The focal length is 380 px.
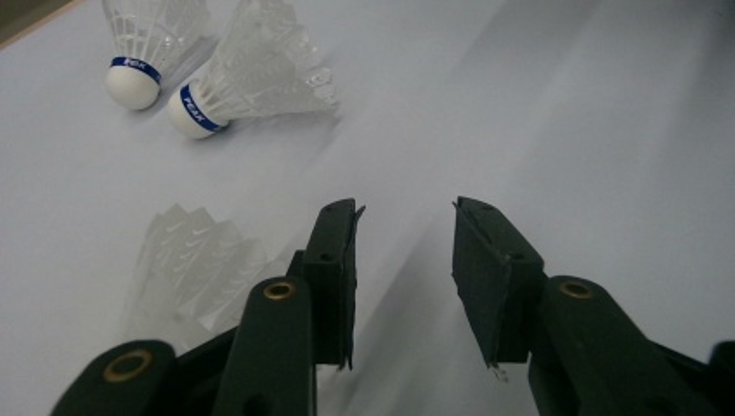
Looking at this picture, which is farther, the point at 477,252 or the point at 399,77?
the point at 399,77

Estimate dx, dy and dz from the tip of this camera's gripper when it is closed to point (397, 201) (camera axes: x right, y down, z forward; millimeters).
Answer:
(2, -10, 38)

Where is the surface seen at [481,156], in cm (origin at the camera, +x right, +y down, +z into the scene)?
(4.7, -2.1, 15.5)

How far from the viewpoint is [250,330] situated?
2.41 inches

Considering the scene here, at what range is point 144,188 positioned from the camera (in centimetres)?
18.9

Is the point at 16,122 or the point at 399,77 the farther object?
the point at 16,122

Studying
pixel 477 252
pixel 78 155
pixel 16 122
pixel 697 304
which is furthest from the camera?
pixel 16 122

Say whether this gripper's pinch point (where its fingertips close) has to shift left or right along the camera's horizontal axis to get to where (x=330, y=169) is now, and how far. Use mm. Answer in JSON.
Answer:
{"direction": "left", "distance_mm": 27}

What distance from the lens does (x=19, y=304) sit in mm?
163

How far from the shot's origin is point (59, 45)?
304 mm

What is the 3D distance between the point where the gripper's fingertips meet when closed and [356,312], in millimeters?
36

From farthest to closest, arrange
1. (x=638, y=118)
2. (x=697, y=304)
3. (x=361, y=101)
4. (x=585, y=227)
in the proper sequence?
(x=361, y=101) → (x=638, y=118) → (x=585, y=227) → (x=697, y=304)

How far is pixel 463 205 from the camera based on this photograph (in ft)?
0.317

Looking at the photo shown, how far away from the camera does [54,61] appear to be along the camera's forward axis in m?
0.290

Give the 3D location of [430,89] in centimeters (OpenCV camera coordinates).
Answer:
(3.1, -5.9, 18.5)

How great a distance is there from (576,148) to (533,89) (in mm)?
38

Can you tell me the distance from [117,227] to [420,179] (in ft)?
0.471

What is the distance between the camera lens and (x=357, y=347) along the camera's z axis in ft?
0.405

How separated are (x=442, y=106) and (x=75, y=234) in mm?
187

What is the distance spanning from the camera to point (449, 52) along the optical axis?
0.648ft

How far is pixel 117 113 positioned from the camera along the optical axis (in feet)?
0.759

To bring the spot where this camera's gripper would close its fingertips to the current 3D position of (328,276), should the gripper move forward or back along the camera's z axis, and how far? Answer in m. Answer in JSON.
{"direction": "back", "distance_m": 0.038}

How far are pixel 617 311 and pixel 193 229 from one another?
6.13 inches

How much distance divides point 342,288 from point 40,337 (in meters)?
0.153

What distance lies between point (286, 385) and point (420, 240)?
0.313ft

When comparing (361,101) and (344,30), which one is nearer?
(361,101)

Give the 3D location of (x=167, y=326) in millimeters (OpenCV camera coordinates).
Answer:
(-70, 41, 129)
